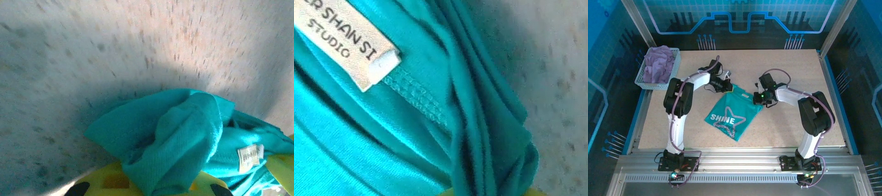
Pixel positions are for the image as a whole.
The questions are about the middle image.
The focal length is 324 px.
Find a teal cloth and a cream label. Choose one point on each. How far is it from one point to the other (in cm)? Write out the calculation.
Teal cloth: at (487, 168), depth ≈ 7.5 cm
Cream label: at (341, 30), depth ≈ 9.1 cm
Offset across the image ≈ 5.4 cm
Depth offset = 9.1 − 7.5 = 1.6 cm
Distance = √(offset across the image² + depth offset²) = √(5.4² + 1.6²) = 5.6 cm
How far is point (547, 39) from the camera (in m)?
0.105
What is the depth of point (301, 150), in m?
0.114
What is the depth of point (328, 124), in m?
0.105
